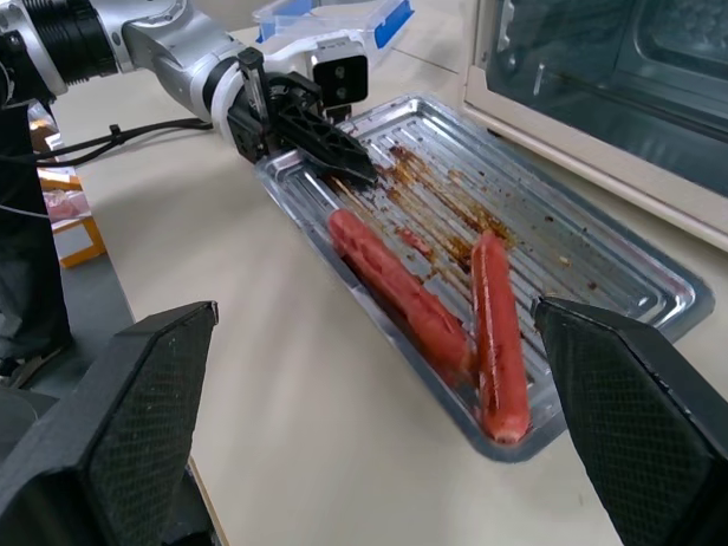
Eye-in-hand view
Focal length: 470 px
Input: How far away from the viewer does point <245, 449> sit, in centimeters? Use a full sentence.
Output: From where the picture was taken, point <245, 449> is about 21.3 centimeters away.
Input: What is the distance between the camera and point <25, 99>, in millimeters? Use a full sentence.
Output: In this image, the depth of point <25, 99> is roughly 300 millimeters.
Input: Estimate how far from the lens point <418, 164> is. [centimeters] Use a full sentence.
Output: Point <418, 164> is at a depth of 35.6 centimeters.
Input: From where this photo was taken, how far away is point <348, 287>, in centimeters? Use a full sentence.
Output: The estimated depth of point <348, 287> from the camera is 27.2 centimeters.
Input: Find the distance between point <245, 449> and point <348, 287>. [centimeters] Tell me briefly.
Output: Straight-line distance, point <245, 449> to point <348, 287>: 10.4 centimeters.
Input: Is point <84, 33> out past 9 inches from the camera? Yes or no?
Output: Yes.
